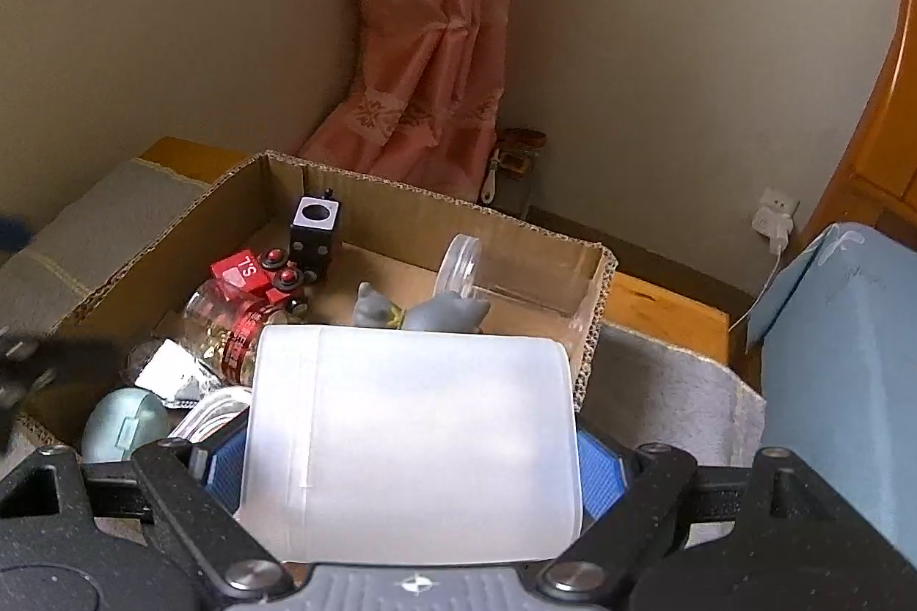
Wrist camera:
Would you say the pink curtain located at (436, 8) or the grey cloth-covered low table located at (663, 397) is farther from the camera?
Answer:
the pink curtain
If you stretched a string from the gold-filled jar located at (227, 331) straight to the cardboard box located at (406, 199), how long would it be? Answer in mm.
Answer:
approx. 142 millimetres
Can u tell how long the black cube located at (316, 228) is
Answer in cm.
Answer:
approx. 4.9 centimetres
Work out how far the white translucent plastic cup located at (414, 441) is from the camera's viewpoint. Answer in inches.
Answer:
approx. 4.6 inches
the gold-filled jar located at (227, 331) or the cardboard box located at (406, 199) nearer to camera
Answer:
the gold-filled jar
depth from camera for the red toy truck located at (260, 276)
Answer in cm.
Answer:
approx. 32.2 centimetres
